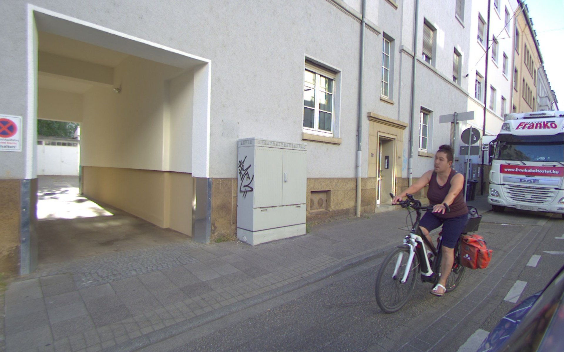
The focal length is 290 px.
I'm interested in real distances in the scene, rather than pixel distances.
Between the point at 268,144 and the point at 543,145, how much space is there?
1042 centimetres

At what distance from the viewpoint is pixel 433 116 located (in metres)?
12.4

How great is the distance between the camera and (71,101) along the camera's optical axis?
12.2 m

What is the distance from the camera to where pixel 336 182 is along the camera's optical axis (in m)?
7.63

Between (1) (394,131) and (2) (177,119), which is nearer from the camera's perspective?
(2) (177,119)

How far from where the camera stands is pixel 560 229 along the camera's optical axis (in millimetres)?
7885

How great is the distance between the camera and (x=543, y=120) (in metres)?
10.0

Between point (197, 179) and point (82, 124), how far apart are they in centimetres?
1015

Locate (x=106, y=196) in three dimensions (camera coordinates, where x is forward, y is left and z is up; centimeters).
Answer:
(983, 578, -77)

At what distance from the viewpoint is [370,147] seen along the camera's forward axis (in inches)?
346

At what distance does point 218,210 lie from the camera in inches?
206

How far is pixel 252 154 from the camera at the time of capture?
5189 millimetres

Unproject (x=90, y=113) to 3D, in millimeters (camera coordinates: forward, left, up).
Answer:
(11276, 7257, 2183)

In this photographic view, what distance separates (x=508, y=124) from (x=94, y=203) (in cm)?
1485

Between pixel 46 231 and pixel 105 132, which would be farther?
pixel 105 132

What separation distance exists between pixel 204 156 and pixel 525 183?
36.5 ft

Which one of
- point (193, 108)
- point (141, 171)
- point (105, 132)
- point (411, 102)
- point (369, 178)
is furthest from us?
point (411, 102)

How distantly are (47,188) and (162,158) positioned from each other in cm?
1204

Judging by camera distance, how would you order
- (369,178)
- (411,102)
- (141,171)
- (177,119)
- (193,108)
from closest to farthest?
(193,108), (177,119), (141,171), (369,178), (411,102)

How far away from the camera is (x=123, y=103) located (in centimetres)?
819

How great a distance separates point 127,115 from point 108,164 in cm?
233

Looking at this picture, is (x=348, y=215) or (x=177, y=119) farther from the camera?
(x=348, y=215)

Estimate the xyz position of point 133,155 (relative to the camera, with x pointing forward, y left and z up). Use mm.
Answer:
(7619, 3791, 429)
